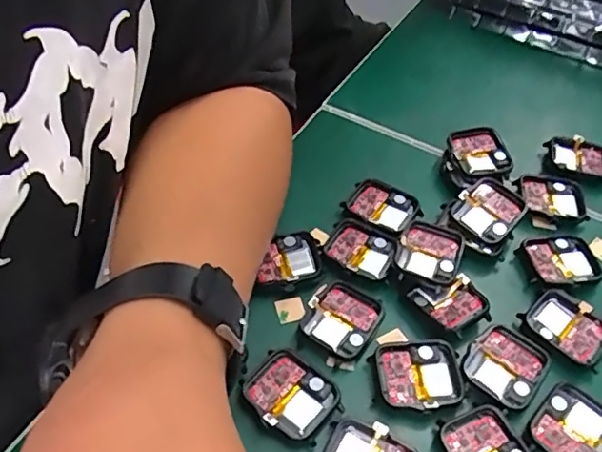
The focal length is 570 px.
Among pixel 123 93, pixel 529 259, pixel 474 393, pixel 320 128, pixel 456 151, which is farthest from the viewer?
pixel 320 128

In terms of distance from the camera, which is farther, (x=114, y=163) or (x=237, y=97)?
(x=237, y=97)

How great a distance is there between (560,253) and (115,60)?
28.1 centimetres

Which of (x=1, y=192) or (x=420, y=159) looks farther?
(x=420, y=159)

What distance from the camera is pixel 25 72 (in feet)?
0.695

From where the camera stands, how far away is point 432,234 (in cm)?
34.9

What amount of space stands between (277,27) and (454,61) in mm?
229

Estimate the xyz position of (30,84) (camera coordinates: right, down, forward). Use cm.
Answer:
(-10.2, -5.3, 21.5)

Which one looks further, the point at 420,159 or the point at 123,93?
the point at 420,159

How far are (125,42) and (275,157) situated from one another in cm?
11.5

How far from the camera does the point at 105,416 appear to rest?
0.514 feet

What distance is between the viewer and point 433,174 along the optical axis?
41.9cm

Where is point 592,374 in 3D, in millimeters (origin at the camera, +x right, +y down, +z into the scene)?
(159, 81, 311)

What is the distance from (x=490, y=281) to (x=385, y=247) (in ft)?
0.232

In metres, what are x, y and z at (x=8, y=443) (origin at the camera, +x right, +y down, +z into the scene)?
(-0.140, 0.104, 0.274)

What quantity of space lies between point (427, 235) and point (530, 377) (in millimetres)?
98

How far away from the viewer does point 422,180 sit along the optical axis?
421 mm

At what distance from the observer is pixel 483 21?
54.3cm

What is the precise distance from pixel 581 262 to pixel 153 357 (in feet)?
0.922

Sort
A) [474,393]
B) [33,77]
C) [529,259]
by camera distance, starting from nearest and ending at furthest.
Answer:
[33,77], [474,393], [529,259]

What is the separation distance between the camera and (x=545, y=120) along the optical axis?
463mm

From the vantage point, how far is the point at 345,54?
803mm

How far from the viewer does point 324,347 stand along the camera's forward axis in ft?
1.010
